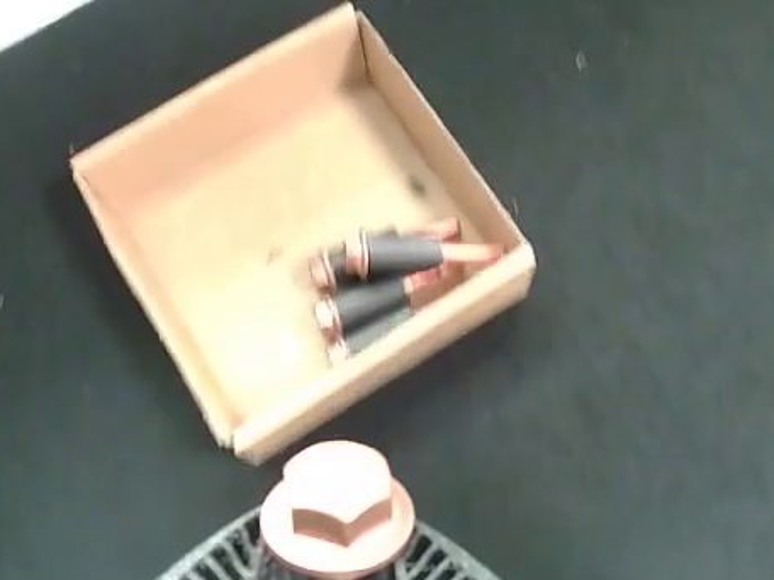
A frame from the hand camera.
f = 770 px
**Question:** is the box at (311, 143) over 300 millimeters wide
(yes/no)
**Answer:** No

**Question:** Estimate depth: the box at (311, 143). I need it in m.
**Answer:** 0.390 meters

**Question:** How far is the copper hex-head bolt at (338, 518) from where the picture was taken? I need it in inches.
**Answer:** 4.2 inches

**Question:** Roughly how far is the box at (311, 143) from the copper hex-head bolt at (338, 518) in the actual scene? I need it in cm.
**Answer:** 31.9 centimeters

